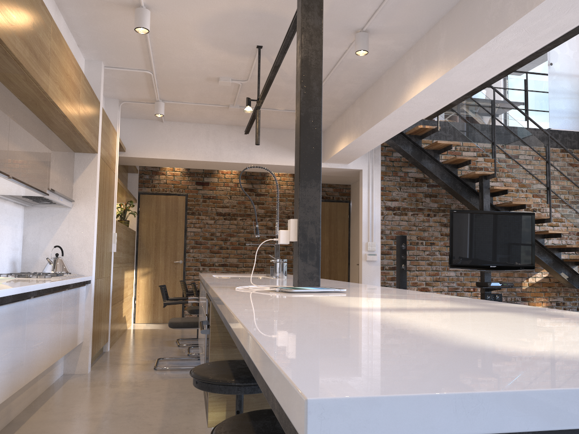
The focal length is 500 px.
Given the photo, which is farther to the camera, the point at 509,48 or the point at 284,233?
the point at 509,48

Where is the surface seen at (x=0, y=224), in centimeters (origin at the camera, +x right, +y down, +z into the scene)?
(-226, 0, 391)

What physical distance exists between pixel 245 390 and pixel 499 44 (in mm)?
2737

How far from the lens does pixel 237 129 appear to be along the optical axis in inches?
269

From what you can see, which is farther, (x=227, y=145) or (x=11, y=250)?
(x=227, y=145)

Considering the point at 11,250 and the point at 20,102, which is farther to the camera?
the point at 11,250

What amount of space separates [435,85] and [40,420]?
12.0 feet

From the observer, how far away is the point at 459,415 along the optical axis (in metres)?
0.42

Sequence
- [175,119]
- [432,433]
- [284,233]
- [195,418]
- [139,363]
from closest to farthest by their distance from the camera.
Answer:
[432,433], [284,233], [195,418], [139,363], [175,119]

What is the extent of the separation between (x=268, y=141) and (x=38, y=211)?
3286 mm

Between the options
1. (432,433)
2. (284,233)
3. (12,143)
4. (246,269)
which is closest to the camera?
(432,433)

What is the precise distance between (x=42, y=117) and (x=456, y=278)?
5.86 meters

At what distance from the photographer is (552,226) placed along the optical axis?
25.2ft

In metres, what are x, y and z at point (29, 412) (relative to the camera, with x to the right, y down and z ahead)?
(-1.71, 1.24, 3.31)

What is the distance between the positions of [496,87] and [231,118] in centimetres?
423

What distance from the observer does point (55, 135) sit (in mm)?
3926

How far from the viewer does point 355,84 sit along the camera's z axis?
5.19 m

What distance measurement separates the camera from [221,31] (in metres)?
4.04

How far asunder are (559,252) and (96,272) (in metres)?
6.09

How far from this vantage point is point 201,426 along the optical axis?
3.08 metres

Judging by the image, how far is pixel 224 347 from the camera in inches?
88.1

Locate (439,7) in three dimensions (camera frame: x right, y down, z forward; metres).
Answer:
(1.08, -1.57, 3.61)

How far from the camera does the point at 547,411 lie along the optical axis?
433mm
